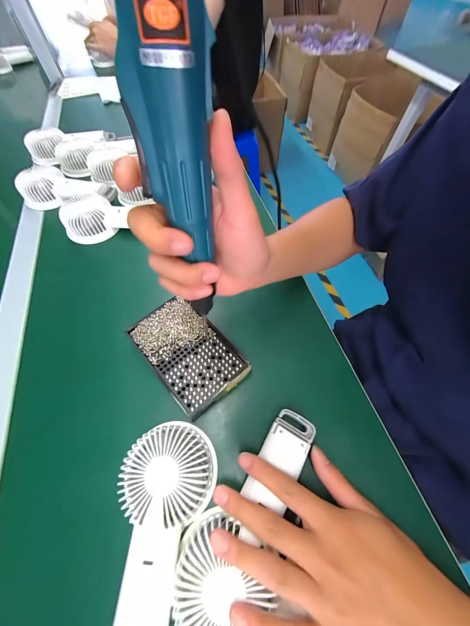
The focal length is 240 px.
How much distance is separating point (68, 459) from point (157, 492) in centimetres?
15.5

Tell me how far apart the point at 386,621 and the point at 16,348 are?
0.435 m

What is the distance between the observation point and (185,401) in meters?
0.262

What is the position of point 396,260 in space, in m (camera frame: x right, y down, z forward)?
(0.210, -0.068, 0.308)

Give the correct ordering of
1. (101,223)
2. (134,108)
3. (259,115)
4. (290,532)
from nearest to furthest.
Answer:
(134,108) → (290,532) → (101,223) → (259,115)

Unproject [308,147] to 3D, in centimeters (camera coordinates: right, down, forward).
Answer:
(58.5, -131.9, 188.6)

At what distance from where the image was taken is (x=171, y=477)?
0.205m

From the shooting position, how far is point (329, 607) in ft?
0.521

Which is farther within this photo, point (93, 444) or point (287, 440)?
point (93, 444)

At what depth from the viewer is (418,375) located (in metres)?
0.311

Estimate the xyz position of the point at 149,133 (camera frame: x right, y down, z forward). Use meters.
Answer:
(-0.045, -0.095, 0.125)

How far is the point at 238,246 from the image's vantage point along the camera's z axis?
0.182 m

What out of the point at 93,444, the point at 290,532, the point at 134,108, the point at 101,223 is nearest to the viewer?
the point at 134,108

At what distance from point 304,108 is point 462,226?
2284mm

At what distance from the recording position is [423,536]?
0.638 feet

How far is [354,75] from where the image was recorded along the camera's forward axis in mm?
1399

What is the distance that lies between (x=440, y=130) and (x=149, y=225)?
27.3cm

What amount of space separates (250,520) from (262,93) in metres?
1.808

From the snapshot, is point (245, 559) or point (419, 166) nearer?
point (245, 559)

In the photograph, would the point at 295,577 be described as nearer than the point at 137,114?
No

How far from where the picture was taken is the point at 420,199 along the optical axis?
9.82 inches

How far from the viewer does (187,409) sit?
10.13 inches

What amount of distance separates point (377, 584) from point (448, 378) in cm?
23.3
